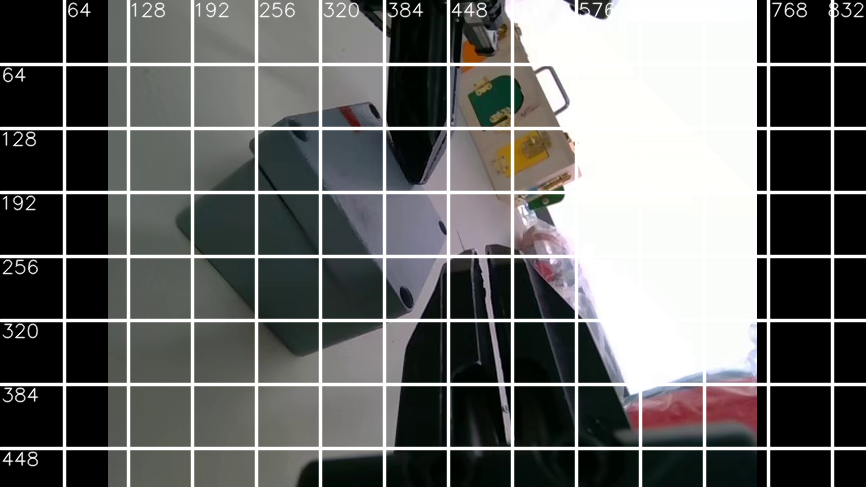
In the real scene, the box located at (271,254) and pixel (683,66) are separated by 35.2 in, point to point.
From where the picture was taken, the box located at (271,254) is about 4.7 in away.
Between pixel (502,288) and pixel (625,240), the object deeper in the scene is pixel (625,240).
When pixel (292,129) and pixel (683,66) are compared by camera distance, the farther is pixel (683,66).
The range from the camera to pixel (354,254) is 4.5 in.
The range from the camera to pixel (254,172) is 4.3 in.
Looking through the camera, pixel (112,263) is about 3.7 in away.
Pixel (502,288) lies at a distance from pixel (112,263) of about 3.6 in.
